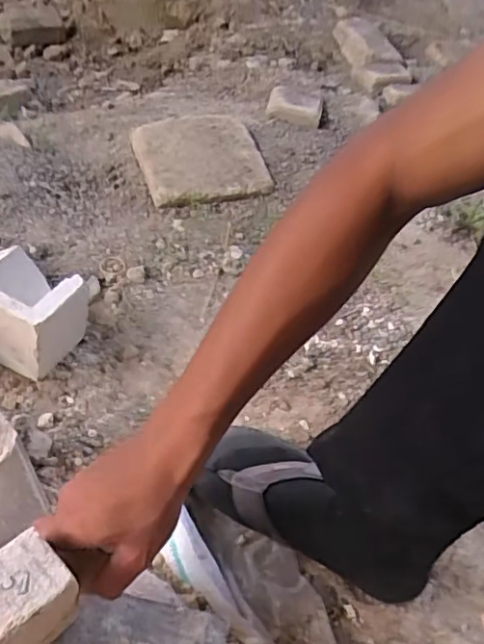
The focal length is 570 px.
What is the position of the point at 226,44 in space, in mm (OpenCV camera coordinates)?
(-45, -725, 1483)

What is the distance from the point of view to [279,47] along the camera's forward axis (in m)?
1.508

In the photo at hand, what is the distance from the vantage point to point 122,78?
1530mm

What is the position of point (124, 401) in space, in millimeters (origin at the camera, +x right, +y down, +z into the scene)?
(-141, 95, 669)

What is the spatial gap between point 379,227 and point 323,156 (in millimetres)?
706

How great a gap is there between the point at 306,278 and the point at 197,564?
1.011 ft

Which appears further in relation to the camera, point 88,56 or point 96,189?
point 88,56

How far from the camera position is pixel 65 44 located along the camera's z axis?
1.650m

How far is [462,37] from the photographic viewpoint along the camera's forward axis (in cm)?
173.3

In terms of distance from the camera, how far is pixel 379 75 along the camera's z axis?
1.366 m

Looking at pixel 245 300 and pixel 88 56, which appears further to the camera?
pixel 88 56

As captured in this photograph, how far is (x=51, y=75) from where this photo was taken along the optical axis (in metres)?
1.496

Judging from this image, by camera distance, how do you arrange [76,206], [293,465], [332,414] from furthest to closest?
[76,206] > [332,414] > [293,465]

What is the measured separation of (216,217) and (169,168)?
0.108 m

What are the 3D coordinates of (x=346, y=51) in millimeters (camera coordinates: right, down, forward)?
(264, -695, 1481)

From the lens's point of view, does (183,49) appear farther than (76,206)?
Yes

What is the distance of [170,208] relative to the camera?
0.866 m

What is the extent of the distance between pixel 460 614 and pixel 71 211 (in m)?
0.723

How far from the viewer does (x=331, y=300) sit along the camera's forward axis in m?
0.399

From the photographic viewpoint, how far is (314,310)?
394mm

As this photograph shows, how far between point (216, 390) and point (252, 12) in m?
1.499

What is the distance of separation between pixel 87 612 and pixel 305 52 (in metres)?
1.451

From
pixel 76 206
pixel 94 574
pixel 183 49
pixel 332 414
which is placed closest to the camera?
pixel 94 574
